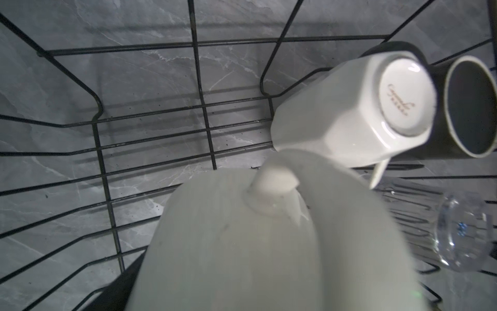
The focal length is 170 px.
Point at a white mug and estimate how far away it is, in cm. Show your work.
Location: (359, 115)
Edge pixels: (323, 78), (392, 156)
Size in pixels = sqrt((392 - 323)^2 + (156 - 78)^2) = 104 px
Real size ≈ 6.8 cm
Depth = focal length * real size / size in pixels = 170 * 6.8 / 104 = 11.1 cm
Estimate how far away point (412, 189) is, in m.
0.175
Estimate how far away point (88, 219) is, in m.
0.186
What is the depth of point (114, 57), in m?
0.196
